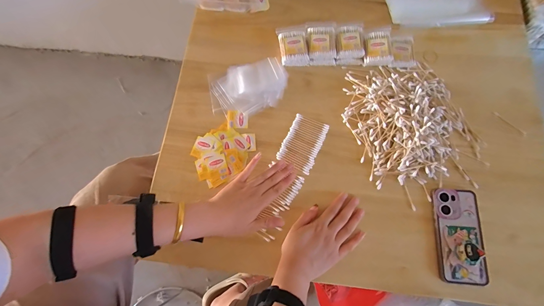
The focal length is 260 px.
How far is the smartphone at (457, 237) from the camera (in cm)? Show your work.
Edge pixels: (453, 189), (465, 284)
Actual span across the line of sight ~ 16.7 cm
Span in pixels = sqrt((465 - 453)**2 + (284 - 189)**2) = 96 px
Distance from the camera = focal length * actual span / span in pixels = 260 * 16.7 / 96 = 45.2 cm
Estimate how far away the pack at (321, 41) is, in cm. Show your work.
Edge pixels: (320, 23), (322, 65)
Actual span across the line of sight ~ 9.2 cm
Span in pixels = sqrt((322 - 320)**2 + (65 - 23)**2) = 42 px
Distance from the camera = focal length * actual span / span in pixels = 260 * 9.2 / 42 = 57.0 cm
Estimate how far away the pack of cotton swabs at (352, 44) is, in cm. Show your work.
Edge pixels: (350, 23), (350, 65)
Actual span across the line of sight ~ 9.1 cm
Span in pixels = 65 - 23 = 42 px
Distance from the camera = focal length * actual span / span in pixels = 260 * 9.1 / 42 = 56.3 cm
